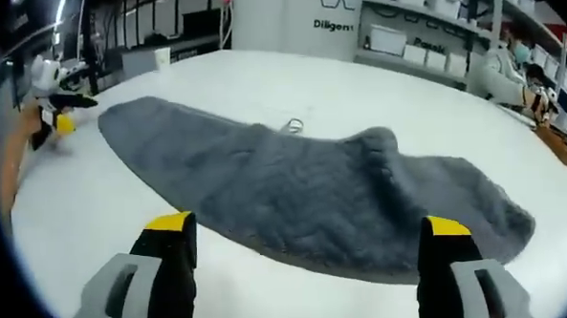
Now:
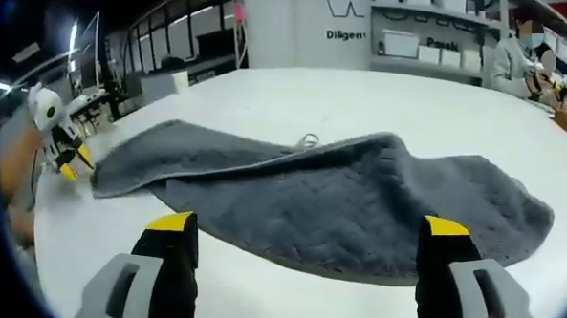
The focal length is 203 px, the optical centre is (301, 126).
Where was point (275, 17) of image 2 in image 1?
[264, 1]
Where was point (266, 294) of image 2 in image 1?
[252, 290]
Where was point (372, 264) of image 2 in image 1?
[360, 260]
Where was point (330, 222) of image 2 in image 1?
[317, 215]
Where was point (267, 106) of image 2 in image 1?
[250, 89]
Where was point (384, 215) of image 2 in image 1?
[372, 209]
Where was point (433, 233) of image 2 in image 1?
[435, 233]
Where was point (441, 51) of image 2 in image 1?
[427, 52]
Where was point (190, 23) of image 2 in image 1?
[178, 0]
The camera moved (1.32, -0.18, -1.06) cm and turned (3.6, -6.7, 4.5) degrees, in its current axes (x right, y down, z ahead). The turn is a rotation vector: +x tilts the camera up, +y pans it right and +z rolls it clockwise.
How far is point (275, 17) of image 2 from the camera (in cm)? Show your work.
Same point in image 1: (264, 1)
Lens distortion: too large to triangulate
Estimated depth: about 238.5 cm
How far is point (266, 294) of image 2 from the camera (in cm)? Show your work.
Same point in image 1: (252, 290)
Lens distortion: too large to triangulate
Estimated depth: about 11.4 cm
